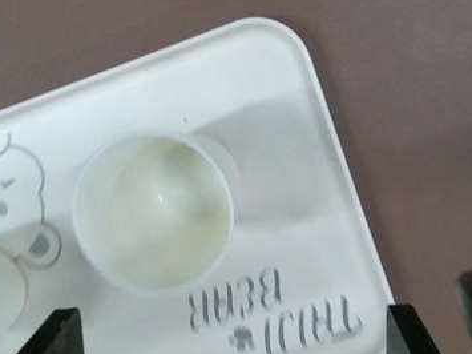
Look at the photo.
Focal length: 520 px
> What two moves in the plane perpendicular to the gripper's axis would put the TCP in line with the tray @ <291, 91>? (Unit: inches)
Shift 1.0 in right and 2.5 in up.
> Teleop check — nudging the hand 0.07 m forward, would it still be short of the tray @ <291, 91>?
Yes
